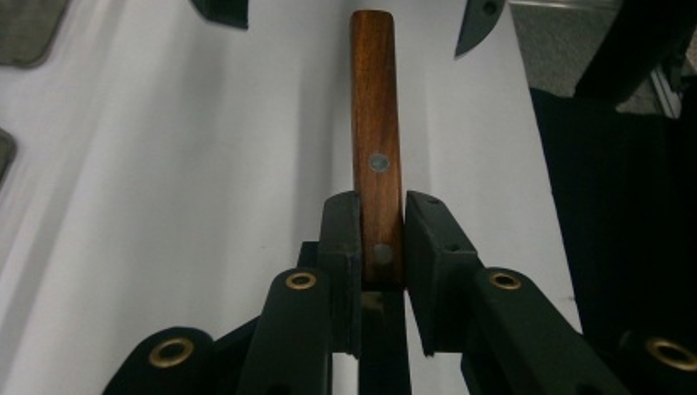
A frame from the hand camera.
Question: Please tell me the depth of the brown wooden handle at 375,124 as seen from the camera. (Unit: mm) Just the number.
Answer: 99

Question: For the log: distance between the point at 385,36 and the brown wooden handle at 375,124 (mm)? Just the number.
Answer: 32

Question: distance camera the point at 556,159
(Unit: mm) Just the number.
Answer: 260

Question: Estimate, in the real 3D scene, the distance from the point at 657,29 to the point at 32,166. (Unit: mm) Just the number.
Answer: 478

